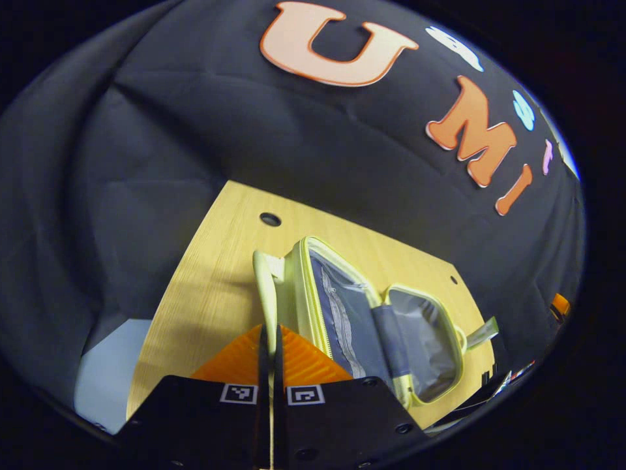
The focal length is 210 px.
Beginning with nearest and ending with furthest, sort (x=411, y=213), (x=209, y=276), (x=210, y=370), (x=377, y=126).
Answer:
(x=210, y=370) → (x=209, y=276) → (x=377, y=126) → (x=411, y=213)

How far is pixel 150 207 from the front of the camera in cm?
41.6

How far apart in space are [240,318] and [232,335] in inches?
1.40

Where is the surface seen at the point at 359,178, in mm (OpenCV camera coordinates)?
(143, -188, 591)

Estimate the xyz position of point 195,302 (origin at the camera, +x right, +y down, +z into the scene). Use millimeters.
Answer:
(-172, 117, 260)

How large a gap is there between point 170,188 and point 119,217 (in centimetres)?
17.0

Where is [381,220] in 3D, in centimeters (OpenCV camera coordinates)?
(23.7, -5.4, 69.5)

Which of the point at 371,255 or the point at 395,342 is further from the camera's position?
the point at 371,255

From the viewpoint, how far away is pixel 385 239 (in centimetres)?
73.6

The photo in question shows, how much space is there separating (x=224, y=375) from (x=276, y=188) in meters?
0.58

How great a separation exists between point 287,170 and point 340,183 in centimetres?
16.1

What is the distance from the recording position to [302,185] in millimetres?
594

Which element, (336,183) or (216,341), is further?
(336,183)

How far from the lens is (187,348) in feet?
0.64

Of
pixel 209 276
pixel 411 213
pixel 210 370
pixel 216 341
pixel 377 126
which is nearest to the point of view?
pixel 210 370

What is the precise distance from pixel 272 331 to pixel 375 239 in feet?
2.04

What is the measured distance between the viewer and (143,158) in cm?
35.1

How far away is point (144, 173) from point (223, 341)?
18.61 inches

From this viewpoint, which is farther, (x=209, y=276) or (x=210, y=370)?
(x=209, y=276)

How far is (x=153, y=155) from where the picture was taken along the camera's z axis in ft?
1.20

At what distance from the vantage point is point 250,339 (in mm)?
112

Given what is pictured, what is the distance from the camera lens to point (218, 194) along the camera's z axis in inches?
21.68

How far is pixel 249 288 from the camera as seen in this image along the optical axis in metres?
0.33
